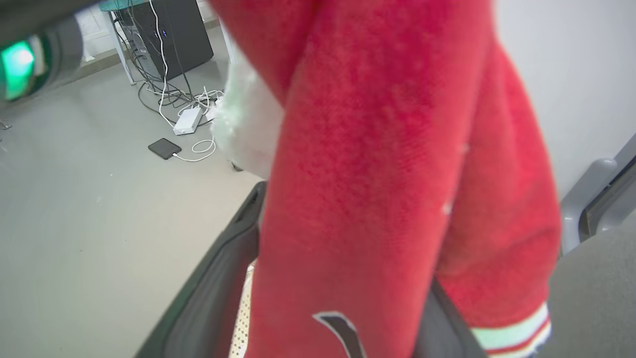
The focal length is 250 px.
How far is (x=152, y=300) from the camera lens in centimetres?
58.3

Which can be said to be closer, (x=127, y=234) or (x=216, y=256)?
(x=216, y=256)

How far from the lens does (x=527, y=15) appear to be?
398mm

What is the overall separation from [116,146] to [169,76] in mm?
724

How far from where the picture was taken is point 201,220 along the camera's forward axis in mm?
751

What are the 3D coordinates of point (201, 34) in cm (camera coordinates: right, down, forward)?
(-86.8, -108.7, 180.8)

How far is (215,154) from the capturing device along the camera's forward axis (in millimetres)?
999

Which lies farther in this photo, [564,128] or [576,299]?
[564,128]

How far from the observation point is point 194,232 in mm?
721

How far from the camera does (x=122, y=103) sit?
1453 millimetres

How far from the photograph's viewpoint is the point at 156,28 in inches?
56.43

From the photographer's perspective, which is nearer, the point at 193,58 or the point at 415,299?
the point at 415,299

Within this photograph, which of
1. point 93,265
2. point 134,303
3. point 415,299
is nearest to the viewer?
point 415,299

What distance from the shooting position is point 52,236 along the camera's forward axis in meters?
0.756

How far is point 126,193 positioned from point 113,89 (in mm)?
1277

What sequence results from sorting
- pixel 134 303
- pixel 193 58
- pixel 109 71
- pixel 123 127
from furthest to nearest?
pixel 109 71
pixel 193 58
pixel 123 127
pixel 134 303

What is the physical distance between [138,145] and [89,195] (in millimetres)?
299

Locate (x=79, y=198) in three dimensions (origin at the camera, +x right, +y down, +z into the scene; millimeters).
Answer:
(-893, 82, 877)

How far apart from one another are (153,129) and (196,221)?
71.5 cm

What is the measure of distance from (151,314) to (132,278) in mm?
137

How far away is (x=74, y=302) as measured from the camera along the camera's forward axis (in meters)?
0.589

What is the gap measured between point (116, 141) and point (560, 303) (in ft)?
5.236

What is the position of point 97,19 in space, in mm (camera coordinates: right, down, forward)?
(-1879, -1350, 1961)
